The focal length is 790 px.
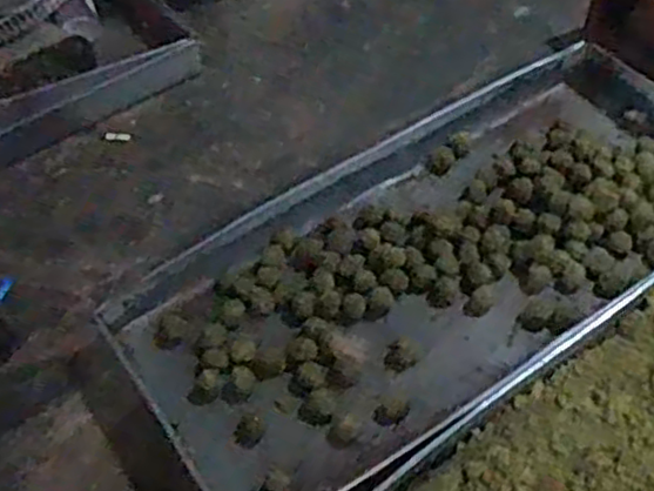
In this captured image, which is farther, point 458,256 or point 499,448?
point 458,256

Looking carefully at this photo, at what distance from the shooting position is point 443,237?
99.6 centimetres

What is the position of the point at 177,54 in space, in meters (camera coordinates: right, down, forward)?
(-0.226, -0.289, 1.216)

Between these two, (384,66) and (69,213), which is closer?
(69,213)

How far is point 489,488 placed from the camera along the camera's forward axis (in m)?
0.77

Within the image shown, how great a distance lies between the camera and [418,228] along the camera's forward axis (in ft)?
3.31

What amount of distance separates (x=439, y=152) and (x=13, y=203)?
1.973 ft

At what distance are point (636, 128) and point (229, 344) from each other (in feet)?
2.14

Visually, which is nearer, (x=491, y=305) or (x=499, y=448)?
(x=499, y=448)

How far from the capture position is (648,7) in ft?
3.78

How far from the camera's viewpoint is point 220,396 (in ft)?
2.92

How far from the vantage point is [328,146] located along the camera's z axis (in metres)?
1.15

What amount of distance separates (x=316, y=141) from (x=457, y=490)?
1.875 ft

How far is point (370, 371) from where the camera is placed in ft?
2.94

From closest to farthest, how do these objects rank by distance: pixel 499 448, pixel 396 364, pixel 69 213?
pixel 499 448 < pixel 396 364 < pixel 69 213

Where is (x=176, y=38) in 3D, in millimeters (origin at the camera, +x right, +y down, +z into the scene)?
(-227, -313, 1213)

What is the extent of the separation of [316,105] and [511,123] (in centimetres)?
28.9

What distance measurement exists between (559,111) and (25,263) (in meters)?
0.76

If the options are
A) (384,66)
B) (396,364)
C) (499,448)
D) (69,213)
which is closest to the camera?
(499,448)

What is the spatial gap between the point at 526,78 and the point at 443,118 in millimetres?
152

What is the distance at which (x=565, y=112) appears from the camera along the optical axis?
112.9 cm

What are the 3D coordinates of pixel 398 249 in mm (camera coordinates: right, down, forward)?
(90, 5, 989)

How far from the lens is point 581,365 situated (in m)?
0.85
